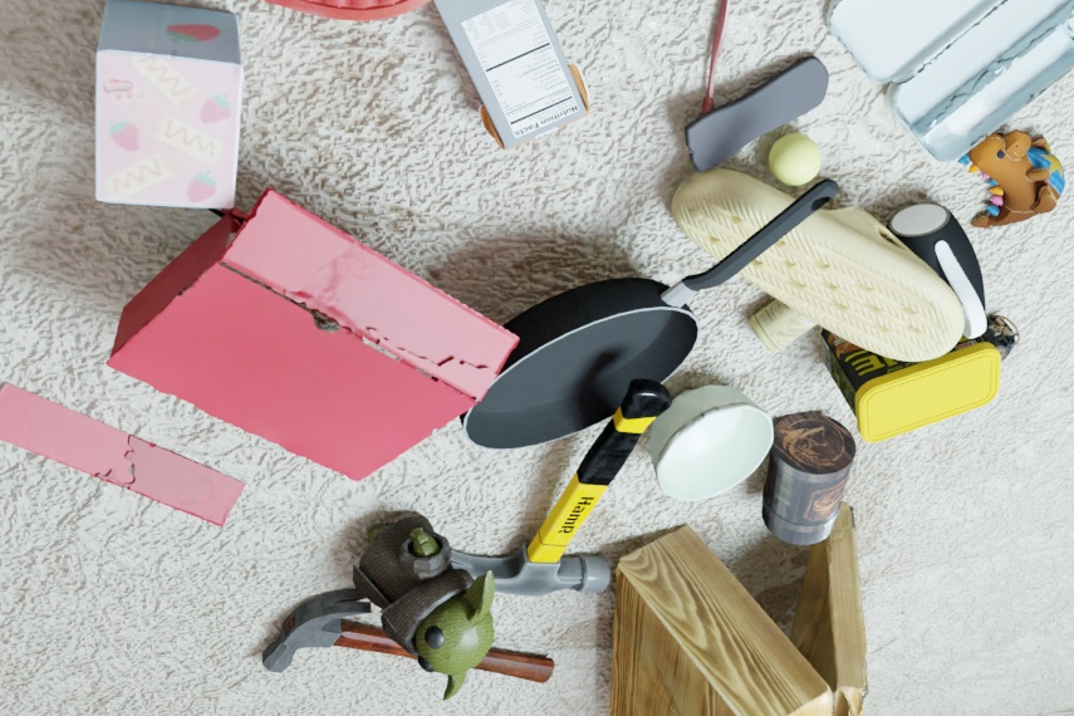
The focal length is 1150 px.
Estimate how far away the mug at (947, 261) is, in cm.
96.4
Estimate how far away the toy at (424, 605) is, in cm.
102.8
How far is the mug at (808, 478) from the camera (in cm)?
112.9
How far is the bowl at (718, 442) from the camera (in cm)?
104.2
